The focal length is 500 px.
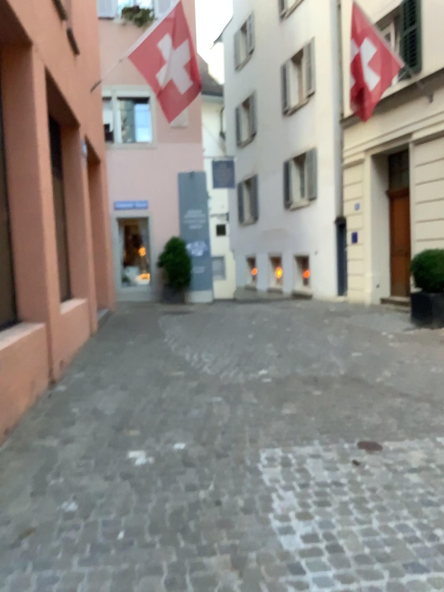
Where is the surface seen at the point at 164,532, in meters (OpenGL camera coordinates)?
(-0.27, -1.13, -2.31)

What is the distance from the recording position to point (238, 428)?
3725 mm

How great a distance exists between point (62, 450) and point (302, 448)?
1.60 meters

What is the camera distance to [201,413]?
399 cm

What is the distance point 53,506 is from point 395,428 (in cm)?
259

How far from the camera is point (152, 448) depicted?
3.29 metres

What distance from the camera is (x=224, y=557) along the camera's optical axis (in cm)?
215

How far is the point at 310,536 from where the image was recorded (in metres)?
2.33

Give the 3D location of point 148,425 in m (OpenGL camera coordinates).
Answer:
(-0.55, -1.02, -3.70)

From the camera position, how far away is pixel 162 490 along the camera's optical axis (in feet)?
8.92

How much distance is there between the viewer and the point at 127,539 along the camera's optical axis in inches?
88.3

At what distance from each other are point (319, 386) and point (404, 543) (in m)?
2.59

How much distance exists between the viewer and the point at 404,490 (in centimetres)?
284

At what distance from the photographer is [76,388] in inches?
180

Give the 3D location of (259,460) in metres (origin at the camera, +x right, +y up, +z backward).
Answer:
(0.24, -1.09, -3.17)
